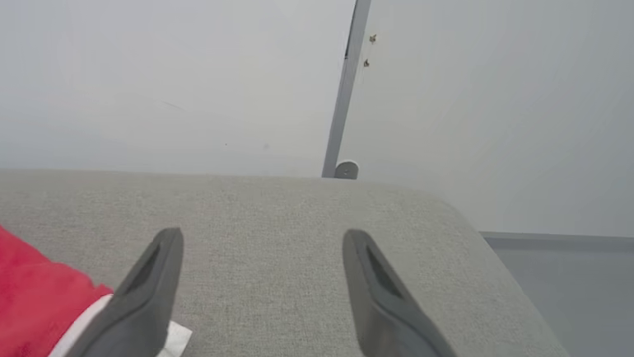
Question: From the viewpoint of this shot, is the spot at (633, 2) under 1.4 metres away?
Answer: yes

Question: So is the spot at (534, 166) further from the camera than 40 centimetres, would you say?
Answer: yes

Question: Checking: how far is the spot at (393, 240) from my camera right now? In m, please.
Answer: 0.413 metres

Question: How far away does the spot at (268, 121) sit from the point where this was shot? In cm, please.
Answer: 61.8 centimetres

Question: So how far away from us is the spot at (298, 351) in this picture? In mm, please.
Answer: 279 millimetres

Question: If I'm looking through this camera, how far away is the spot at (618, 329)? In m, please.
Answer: 0.829 metres

